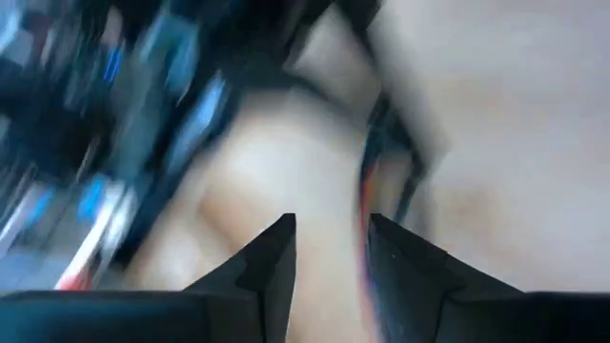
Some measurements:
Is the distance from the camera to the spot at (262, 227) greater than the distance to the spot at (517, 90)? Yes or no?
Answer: yes
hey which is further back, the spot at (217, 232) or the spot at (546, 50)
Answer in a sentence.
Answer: Measured from the camera, the farther of the spot at (217, 232) and the spot at (546, 50) is the spot at (217, 232).
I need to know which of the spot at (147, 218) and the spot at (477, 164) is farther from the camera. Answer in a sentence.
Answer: Between the spot at (147, 218) and the spot at (477, 164), the one lying at greater depth is the spot at (147, 218).
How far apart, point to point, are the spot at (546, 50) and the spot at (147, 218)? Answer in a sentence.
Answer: Measured point to point, the spot at (546, 50) and the spot at (147, 218) are 404 millimeters apart.
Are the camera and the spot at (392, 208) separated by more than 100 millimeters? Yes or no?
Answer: yes
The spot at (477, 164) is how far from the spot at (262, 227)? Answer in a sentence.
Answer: Going straight from the spot at (262, 227) to the spot at (477, 164) covers 162 millimeters.
